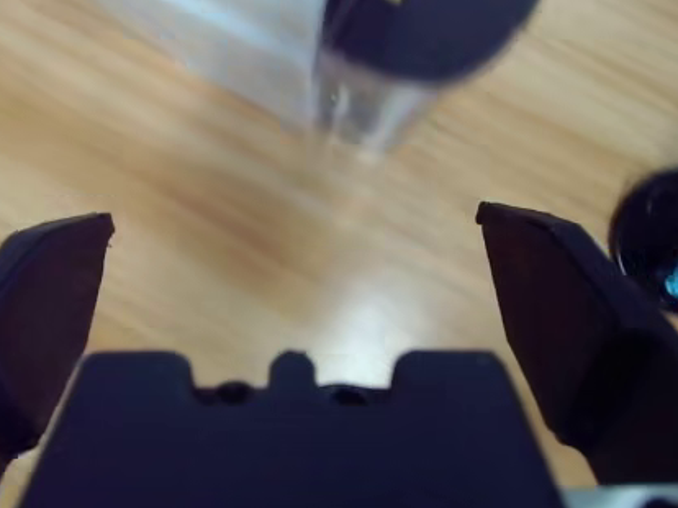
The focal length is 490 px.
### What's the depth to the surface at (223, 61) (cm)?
28.6 centimetres

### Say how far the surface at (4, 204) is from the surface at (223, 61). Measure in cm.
21.7 centimetres

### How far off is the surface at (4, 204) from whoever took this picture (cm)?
35.5 centimetres

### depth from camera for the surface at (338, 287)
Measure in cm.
37.0 centimetres

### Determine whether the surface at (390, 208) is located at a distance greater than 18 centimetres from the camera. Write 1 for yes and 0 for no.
1

